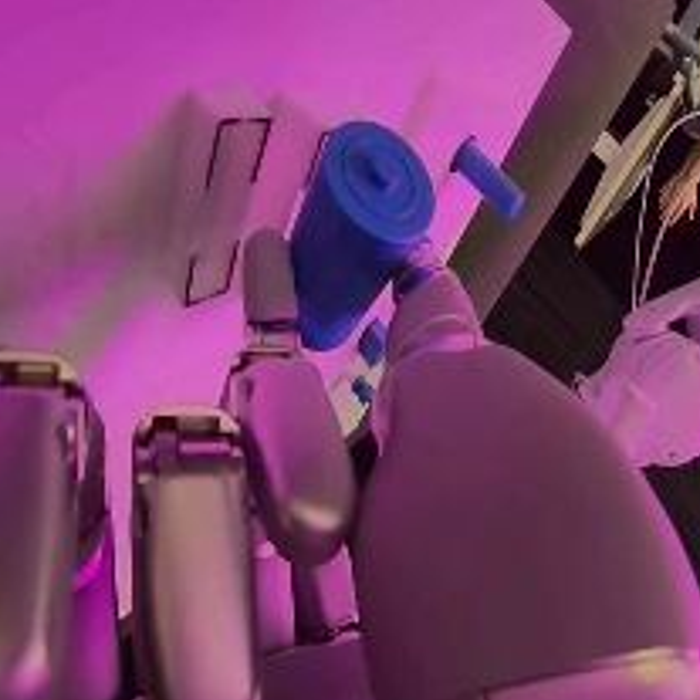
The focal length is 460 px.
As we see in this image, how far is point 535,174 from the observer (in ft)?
1.440

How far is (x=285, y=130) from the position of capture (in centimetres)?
12.5

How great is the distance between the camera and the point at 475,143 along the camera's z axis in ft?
0.777

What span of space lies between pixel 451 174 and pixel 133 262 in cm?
19.0

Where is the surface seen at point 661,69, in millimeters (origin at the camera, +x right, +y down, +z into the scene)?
(1181, -879, 1386)

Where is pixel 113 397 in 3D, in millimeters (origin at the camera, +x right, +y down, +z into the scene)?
(-88, 13, 156)

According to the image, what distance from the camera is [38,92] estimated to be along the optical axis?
0.078m

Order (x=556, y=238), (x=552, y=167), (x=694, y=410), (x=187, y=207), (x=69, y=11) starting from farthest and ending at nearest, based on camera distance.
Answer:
(x=556, y=238) > (x=552, y=167) > (x=694, y=410) > (x=187, y=207) > (x=69, y=11)

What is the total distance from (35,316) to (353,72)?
0.119 metres

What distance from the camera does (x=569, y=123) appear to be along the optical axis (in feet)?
1.375

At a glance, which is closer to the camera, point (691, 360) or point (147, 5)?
point (147, 5)

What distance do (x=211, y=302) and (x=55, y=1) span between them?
109 mm

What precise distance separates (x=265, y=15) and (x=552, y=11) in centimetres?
21.1

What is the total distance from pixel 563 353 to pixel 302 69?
218.7 cm

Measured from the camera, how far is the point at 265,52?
0.117 meters

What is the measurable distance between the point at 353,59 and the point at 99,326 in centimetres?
10.9

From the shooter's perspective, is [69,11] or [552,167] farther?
[552,167]

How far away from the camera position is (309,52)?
0.423 ft

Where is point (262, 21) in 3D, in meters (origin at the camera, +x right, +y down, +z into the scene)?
(-0.024, -0.071, 0.110)

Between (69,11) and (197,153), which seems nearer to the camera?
(69,11)

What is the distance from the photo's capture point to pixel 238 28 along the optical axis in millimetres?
106

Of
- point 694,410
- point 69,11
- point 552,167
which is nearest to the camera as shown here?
point 69,11

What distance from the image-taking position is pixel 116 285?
0.418ft
